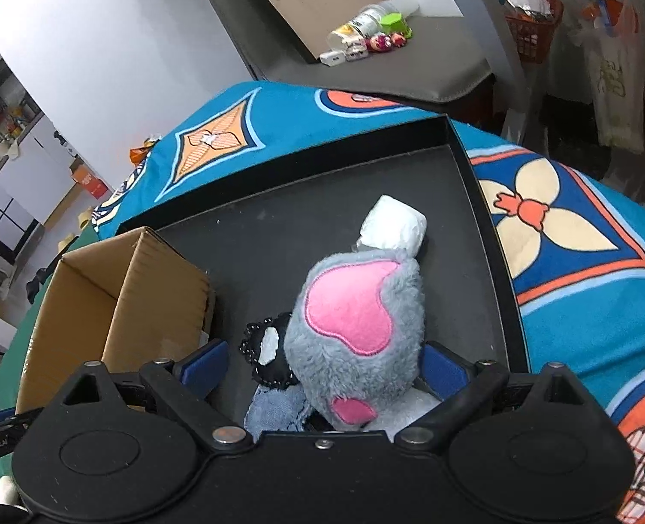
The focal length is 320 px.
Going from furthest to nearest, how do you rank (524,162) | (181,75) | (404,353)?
(181,75) > (524,162) > (404,353)

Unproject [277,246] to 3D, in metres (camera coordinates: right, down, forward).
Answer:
(-0.038, -0.013, 0.268)

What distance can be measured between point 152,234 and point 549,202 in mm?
291

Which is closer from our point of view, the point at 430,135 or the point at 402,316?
the point at 402,316

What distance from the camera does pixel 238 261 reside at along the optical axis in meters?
0.28

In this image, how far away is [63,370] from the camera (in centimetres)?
21.6

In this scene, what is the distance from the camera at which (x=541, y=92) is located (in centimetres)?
47.3

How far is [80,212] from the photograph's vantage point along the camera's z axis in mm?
1693

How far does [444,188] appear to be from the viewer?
0.23 meters

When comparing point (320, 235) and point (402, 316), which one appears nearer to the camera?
point (402, 316)

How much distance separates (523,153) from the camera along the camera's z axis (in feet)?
0.73

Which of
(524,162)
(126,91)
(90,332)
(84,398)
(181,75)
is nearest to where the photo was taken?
(84,398)

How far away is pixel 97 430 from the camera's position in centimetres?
4.7

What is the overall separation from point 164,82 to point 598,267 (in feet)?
5.14

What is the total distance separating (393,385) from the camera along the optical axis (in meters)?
0.13

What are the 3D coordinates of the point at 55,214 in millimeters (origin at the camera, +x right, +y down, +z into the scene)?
(-2134, -386, 1876)

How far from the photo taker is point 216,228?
31.4cm

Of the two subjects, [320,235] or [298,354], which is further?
[320,235]

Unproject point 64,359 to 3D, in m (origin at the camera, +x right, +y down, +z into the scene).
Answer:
(-0.247, 0.093, 0.220)

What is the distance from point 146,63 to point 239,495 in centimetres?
154.9

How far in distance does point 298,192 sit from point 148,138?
1306 millimetres

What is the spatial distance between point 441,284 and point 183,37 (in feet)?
5.03

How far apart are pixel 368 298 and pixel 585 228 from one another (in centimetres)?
18.1
